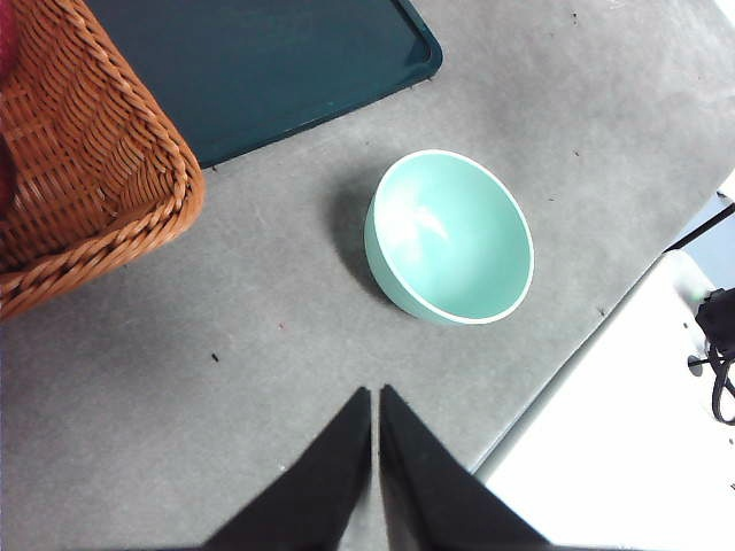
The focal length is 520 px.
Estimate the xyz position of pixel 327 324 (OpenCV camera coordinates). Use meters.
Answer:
(-0.031, 0.031, 0.333)

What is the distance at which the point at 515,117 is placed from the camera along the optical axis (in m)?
0.484

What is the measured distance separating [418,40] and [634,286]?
0.963 feet

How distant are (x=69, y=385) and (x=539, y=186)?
386 millimetres

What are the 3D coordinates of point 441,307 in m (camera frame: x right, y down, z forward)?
(0.046, 0.022, 0.365)

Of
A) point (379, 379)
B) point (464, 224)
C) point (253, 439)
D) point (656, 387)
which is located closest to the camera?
point (253, 439)

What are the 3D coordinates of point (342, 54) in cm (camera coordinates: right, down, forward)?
(-2.6, -17.5, 41.3)

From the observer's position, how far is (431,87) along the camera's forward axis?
449mm

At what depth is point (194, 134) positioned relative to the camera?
0.334 meters

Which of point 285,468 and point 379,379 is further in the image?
point 379,379

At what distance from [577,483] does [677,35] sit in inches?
24.20

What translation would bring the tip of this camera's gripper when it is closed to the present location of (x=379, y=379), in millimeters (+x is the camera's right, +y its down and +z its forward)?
(1, 37, 213)

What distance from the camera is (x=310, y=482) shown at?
0.265 ft

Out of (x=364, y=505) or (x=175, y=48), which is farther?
(x=175, y=48)

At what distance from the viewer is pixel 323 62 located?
0.401m

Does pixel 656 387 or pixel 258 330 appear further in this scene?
pixel 656 387

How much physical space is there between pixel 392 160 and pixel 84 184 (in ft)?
0.694

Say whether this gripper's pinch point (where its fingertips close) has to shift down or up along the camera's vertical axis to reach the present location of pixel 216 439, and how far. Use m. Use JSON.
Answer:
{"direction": "down", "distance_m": 0.058}

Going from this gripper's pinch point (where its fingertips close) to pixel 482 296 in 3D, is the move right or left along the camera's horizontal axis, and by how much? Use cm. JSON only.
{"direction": "right", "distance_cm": 7.3}

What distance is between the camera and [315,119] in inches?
14.84

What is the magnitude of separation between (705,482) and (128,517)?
0.430m

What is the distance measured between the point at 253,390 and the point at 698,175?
55.2 cm

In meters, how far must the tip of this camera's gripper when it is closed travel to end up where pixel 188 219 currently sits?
0.170

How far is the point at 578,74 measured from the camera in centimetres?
55.3

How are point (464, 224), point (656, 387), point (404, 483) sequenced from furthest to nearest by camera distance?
point (656, 387) → point (464, 224) → point (404, 483)

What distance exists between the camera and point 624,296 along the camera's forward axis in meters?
0.468

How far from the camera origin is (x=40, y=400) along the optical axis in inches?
10.01
